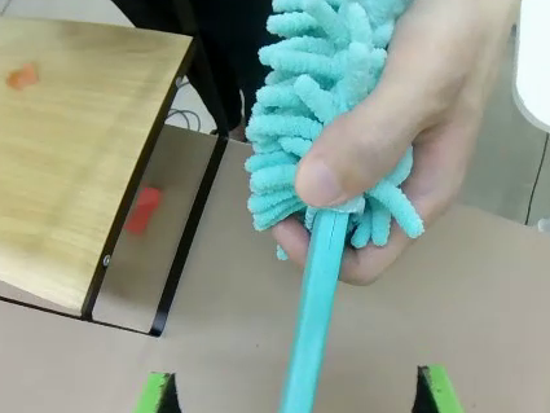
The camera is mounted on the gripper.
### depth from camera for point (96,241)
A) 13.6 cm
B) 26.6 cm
B

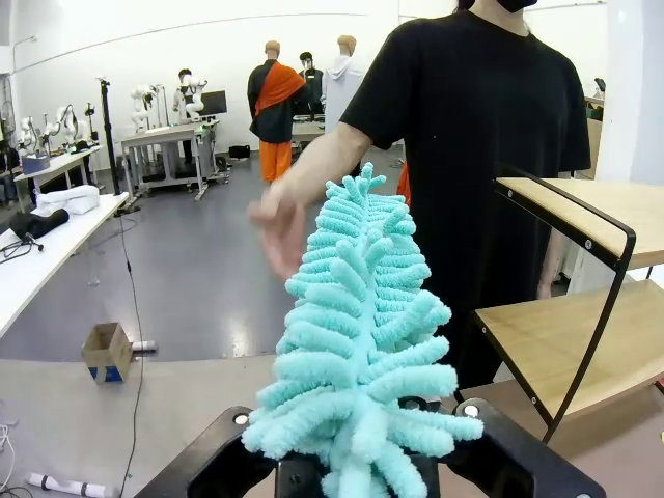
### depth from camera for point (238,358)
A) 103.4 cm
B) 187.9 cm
B

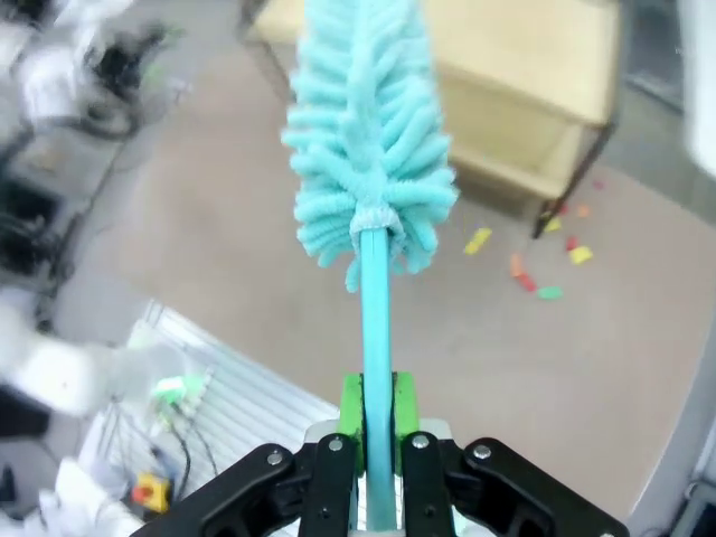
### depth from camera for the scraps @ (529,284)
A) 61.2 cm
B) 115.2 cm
A

